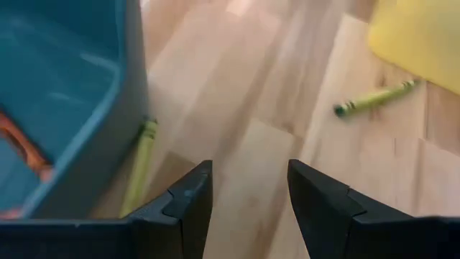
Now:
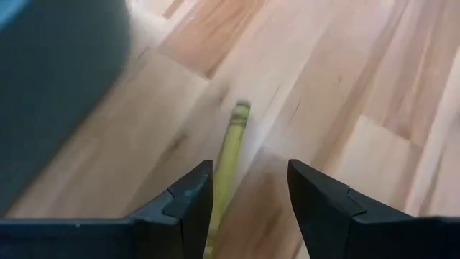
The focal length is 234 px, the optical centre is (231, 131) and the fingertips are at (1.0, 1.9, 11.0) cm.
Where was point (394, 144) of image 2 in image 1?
[280, 137]
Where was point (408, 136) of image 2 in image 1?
[291, 131]
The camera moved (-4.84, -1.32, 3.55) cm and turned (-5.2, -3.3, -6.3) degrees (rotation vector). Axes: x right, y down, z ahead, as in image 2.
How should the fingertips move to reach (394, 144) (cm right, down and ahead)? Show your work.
Match in image 1: (280, 137)
Lens distortion: small
Without the rotation = (280, 137) rotated by (5.2, 3.3, 6.3) degrees = (294, 122)
Parallax in x = 294 - 394 = -100 px
Pixels from centre = 294 - 231 = 63 px
Depth = (focal length × move right - pixels from centre × move ahead) / parallax = (234 × (-4.84) - 63 × 3.55) / (-100) = (-1132.56 - 223.65) / (-100) = -1356.21 / (-100) = 13.6 cm
Right of the camera ≈ 9.7 cm
Down from the camera ≈ 0.7 cm
Offset = (right, down, depth) - fingertips = (9.7, 0.7, 13.6) - (1.0, 1.9, 11.0) = (8.7, -1.2, 2.6) cm
Between the fingers? no
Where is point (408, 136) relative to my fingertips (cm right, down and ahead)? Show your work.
Match in image 1: (291, 131)
Lens distortion: small
Without the rotation = (291, 131) rotated by (5.2, 3.3, 6.3) degrees = (307, 117)
Parallax in x = 307 - 408 = -101 px
Pixels from centre = 307 - 231 = 76 px
Depth = (focal length × move right - pixels from centre × move ahead) / parallax = (234 × (-4.84) - 76 × 3.55) / (-101) = (-1132.56 - 269.8) / (-101) = -1402.36 / (-101) = 13.9 cm
Right of the camera ≈ 10.7 cm
Down from the camera ≈ 0.3 cm
Offset = (right, down, depth) - fingertips = (10.7, 0.3, 13.9) - (1.0, 1.9, 11.0) = (9.7, -1.6, 2.9) cm
Between the fingers? no
